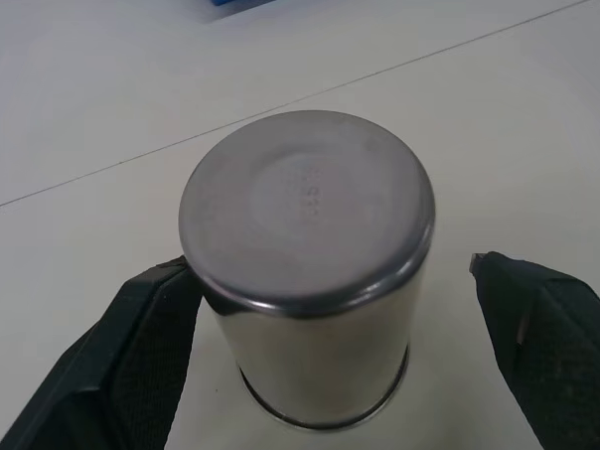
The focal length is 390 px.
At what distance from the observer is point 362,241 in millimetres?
71

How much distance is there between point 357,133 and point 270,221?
0.094 feet

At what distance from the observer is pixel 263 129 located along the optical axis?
90 millimetres

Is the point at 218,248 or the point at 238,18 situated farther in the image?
the point at 238,18

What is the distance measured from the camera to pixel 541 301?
6.8 centimetres

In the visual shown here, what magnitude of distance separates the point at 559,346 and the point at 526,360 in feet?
0.035

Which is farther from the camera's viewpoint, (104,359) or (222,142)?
(222,142)

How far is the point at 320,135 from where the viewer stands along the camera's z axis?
3.43 inches

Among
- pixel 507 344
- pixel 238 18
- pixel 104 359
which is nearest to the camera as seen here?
pixel 104 359

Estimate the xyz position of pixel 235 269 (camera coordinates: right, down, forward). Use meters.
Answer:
(-0.011, 0.008, 0.070)

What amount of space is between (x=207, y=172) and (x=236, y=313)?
0.032 metres

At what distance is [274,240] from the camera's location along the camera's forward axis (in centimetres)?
7.3

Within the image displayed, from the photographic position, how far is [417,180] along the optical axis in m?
0.078

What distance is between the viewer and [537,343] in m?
0.069

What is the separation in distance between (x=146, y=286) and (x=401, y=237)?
0.158 feet

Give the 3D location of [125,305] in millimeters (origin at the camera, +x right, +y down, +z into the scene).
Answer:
(-30, 14, 69)

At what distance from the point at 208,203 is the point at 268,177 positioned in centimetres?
1.3

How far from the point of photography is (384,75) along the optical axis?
0.238 meters

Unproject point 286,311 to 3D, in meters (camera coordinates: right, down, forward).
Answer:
(-0.002, 0.015, 0.067)

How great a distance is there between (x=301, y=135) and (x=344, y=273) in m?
0.036

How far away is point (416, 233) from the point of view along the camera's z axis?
7.2cm

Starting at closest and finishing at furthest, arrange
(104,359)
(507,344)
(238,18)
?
(104,359)
(507,344)
(238,18)
